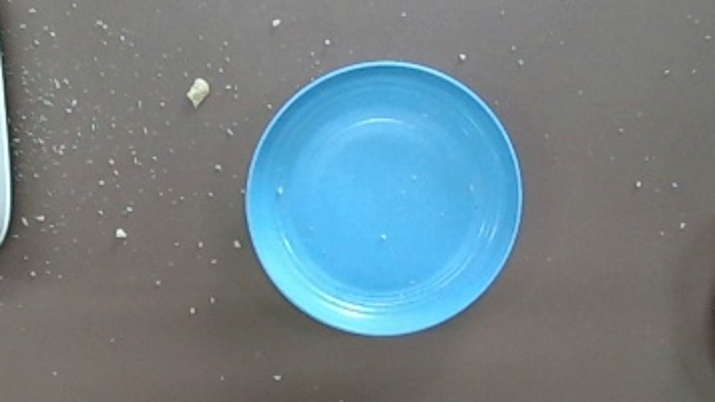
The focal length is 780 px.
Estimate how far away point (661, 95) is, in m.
0.565
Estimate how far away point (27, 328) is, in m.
0.607
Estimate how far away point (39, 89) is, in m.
0.573
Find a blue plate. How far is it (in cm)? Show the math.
Position in the image: (384, 177)
Endpoints: (248, 198), (521, 198)
Size in pixels = 521 - 248 = 273 px
Physical size ~ 19.7 cm
Distance from the camera = focal length * physical size / size in pixels = 780 * 19.7 / 273 = 56.3 cm
